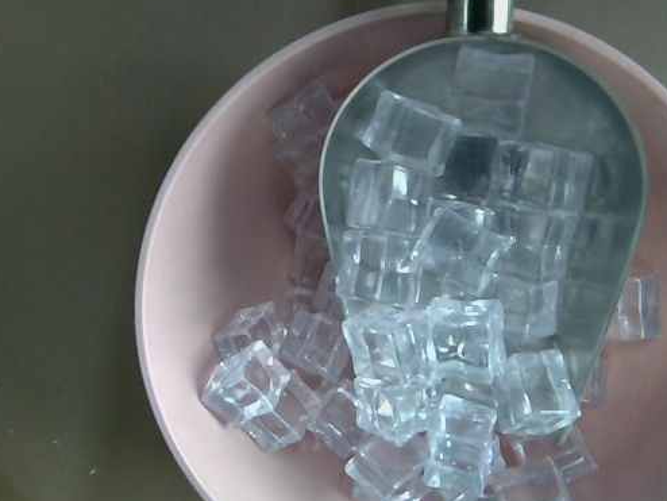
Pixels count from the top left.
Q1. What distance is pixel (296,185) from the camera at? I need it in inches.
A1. 10.8 in

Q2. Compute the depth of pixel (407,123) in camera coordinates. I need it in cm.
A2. 20.6 cm

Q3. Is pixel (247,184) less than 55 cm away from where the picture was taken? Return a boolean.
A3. True

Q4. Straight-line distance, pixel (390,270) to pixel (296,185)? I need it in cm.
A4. 7.8 cm

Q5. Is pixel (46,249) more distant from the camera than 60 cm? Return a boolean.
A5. False

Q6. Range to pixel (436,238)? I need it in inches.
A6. 8.2 in

